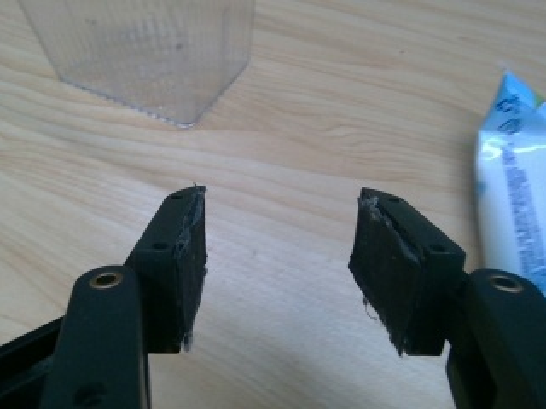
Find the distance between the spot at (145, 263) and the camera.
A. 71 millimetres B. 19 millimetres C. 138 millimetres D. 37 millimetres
A

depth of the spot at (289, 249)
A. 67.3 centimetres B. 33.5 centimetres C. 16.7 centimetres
C

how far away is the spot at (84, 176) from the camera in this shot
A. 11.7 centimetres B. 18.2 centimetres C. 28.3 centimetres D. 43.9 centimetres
B

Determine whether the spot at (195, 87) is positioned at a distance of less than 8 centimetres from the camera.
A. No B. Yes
A

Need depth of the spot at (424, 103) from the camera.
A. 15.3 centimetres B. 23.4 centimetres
B

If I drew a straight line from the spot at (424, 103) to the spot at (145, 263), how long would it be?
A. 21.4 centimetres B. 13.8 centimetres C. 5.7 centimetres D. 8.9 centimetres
A

